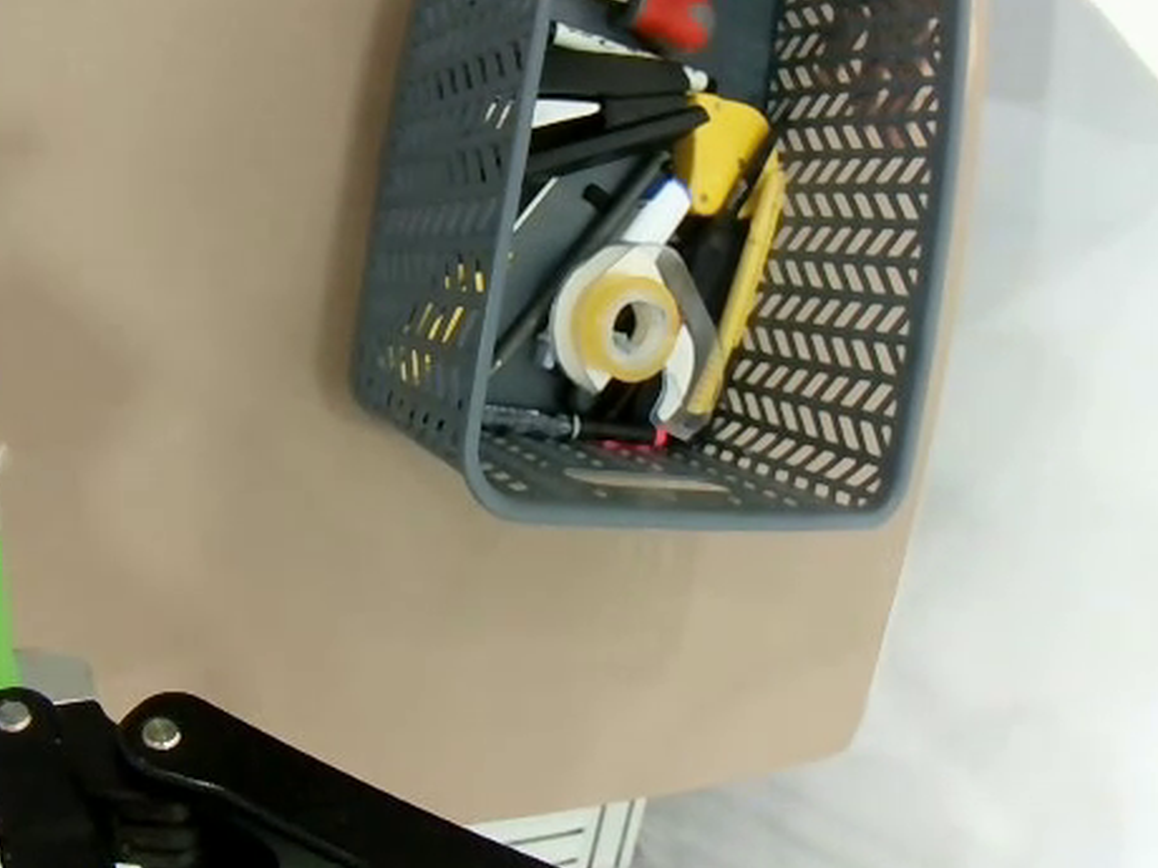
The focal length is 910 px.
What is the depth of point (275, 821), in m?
0.09
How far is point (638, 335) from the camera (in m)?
0.38
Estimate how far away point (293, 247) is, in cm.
36.3
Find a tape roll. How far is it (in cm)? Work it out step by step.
Position in the image: (623, 320)
Edges: (572, 328), (678, 328)
Span in pixels = 678 - 572 = 106 px
Physical span ~ 4.6 cm
Depth = focal length * physical span / span in pixels = 910 * 4.6 / 106 = 39.5 cm
